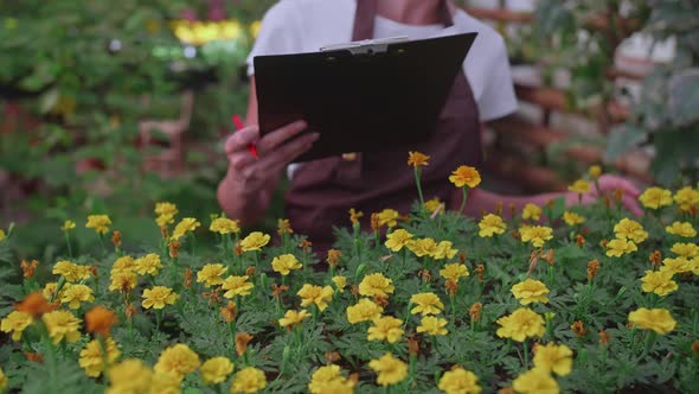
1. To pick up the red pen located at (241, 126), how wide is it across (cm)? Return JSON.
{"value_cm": 0.9}
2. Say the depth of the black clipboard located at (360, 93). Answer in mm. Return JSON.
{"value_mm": 1223}
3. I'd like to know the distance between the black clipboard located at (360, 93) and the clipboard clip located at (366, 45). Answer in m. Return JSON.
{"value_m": 0.091}
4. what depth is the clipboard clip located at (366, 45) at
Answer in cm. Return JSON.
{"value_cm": 114.2}
